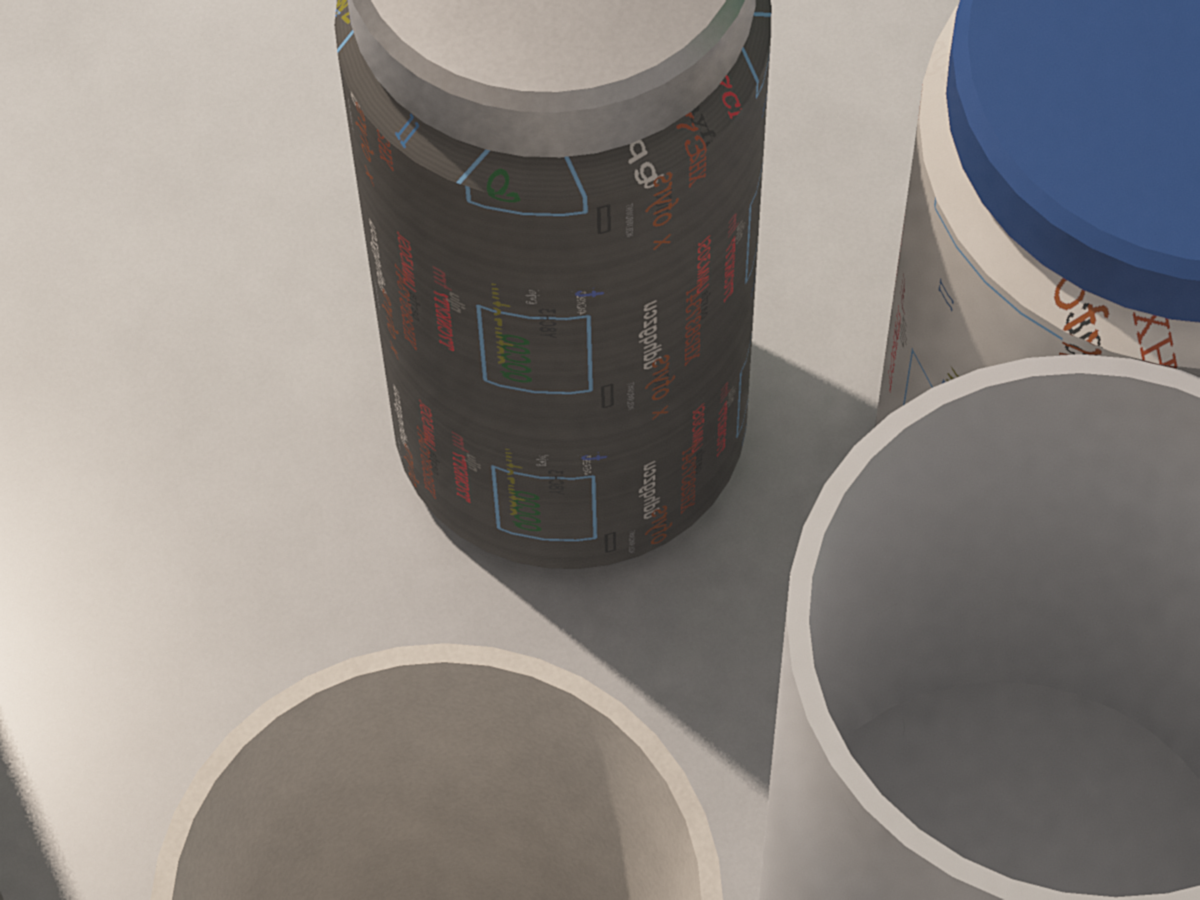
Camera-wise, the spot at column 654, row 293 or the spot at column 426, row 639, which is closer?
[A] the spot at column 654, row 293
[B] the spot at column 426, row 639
A

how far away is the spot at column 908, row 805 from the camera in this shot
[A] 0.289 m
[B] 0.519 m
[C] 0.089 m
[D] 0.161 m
B

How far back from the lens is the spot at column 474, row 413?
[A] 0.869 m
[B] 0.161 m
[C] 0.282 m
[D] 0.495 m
D

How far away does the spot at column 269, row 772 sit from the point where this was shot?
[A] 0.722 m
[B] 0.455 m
B

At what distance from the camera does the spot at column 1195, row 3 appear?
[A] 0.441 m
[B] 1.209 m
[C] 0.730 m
A

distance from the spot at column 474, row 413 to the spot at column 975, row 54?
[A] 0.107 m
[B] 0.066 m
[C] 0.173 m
A

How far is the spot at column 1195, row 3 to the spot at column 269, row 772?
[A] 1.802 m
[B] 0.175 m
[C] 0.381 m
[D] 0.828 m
B

